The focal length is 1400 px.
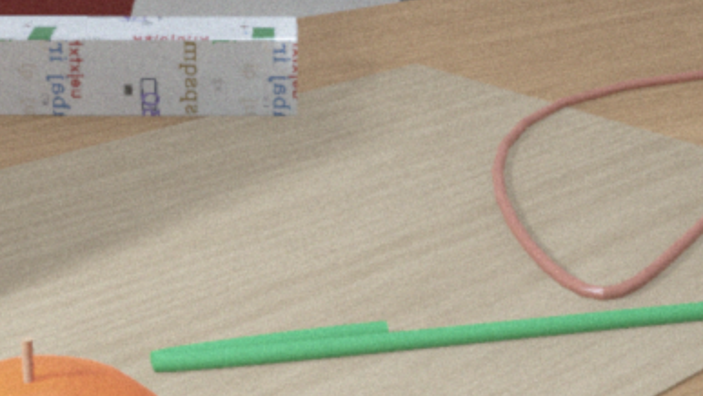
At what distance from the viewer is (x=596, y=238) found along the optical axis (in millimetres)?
569

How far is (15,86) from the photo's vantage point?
0.70 meters

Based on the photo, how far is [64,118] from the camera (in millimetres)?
704

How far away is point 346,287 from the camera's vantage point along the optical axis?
1.707ft

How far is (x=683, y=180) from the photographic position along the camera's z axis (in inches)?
24.92

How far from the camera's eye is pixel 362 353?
468mm

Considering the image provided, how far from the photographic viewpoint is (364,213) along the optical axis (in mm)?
589

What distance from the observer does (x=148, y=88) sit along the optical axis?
0.70 metres

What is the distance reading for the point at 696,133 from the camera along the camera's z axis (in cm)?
70.0
